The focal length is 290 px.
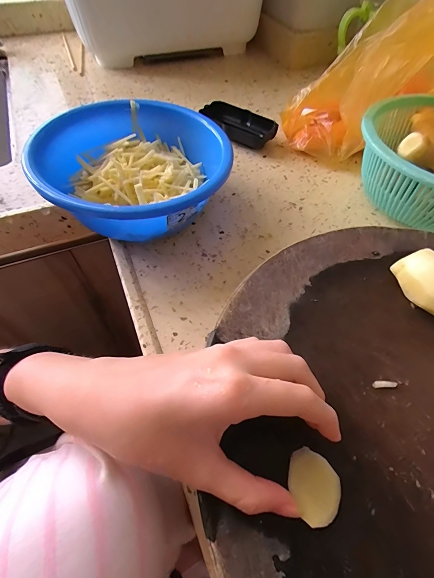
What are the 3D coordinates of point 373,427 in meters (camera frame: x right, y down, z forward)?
(0.095, 0.084, 0.178)

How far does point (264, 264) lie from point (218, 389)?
0.140 meters

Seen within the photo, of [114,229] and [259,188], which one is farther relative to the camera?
[259,188]

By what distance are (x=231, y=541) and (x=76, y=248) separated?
0.394 m

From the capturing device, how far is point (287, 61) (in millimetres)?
578

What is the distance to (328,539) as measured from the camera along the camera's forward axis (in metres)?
0.147

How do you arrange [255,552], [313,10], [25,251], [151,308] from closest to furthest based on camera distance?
[255,552], [151,308], [25,251], [313,10]

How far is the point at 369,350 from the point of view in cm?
20.9

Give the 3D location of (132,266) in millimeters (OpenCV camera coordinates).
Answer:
(-85, -23, 298)

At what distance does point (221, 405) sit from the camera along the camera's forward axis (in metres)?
0.130

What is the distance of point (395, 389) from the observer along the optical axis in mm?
192

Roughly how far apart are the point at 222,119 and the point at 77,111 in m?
0.197

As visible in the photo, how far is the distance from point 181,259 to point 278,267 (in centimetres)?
10.5

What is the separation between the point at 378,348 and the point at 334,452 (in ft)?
0.269

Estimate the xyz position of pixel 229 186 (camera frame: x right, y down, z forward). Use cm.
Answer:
(1.6, -13.0, 37.2)

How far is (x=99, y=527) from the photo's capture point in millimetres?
139

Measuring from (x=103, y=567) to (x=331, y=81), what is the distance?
0.510 meters

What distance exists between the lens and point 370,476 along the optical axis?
16.3 centimetres

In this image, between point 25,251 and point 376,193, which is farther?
point 25,251

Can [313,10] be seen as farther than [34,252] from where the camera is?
Yes

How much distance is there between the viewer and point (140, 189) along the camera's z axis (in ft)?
0.948

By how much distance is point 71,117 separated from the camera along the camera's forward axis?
0.325 m

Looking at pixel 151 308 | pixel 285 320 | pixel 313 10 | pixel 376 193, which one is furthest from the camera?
pixel 313 10
